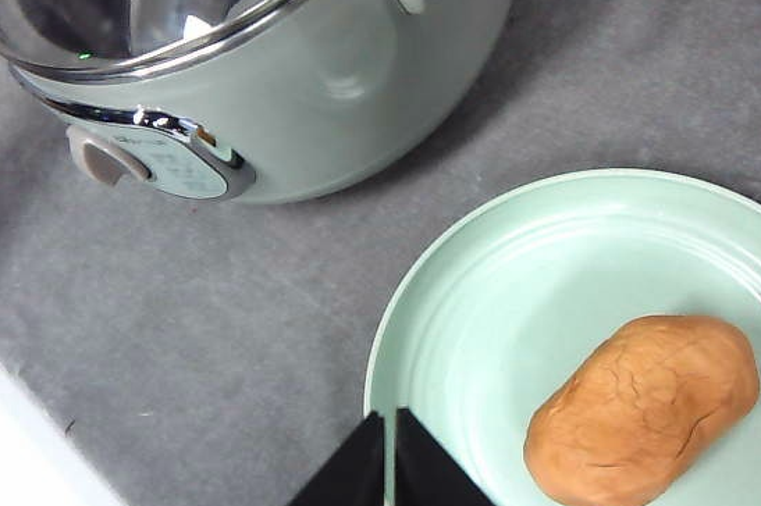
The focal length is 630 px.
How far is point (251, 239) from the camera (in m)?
0.357
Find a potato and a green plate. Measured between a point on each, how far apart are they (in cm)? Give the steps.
Potato: at (668, 382), depth ≈ 21.5 cm
Green plate: at (572, 255), depth ≈ 28.9 cm
Difference across the image ≈ 4.8 cm
Depth difference = 28.9 - 21.5 = 7.4 cm
Straight-line distance = √(difference across the image² + depth difference²) = √(4.8² + 7.4²) = 8.8 cm
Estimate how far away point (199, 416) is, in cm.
33.6
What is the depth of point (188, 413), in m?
0.339
